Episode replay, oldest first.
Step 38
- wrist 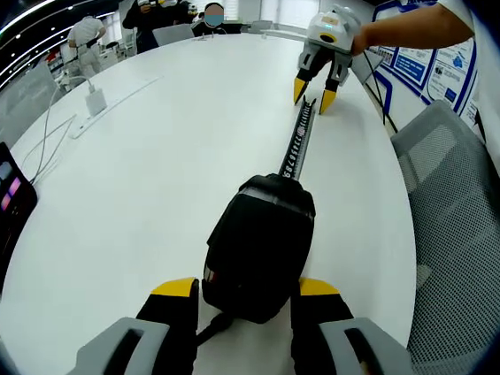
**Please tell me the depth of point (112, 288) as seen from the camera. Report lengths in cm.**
11.3

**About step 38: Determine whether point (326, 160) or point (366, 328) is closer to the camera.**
point (366, 328)

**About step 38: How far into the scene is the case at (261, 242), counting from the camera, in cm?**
7.3

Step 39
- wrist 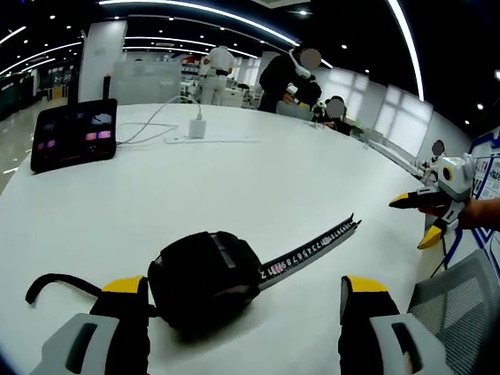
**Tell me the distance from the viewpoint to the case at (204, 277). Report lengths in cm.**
9.7

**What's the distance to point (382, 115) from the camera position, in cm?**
405.1

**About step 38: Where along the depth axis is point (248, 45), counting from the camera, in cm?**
78.0

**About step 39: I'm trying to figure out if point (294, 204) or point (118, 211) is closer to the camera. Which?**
point (118, 211)

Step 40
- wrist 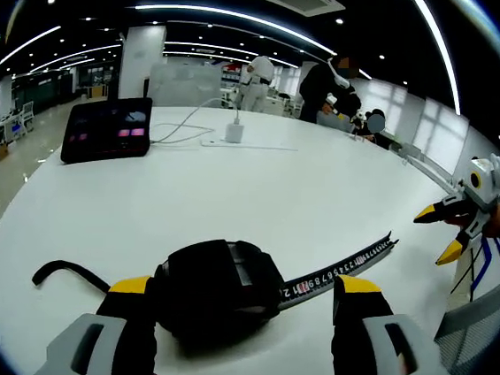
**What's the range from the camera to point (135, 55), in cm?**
265.2

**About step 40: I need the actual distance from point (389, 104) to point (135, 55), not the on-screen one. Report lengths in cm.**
675.4

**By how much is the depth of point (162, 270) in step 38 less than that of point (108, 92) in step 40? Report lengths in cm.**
304.8

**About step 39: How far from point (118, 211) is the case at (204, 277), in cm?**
19.7

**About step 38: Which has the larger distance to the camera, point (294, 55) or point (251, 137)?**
point (294, 55)

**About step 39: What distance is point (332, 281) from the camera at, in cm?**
20.3

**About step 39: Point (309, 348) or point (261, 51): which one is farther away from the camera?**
point (261, 51)

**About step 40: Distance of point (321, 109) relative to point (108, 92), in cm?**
481.1

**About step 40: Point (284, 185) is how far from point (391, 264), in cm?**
24.7

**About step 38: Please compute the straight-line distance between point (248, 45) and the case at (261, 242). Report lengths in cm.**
104.8

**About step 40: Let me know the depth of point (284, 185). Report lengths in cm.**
35.8

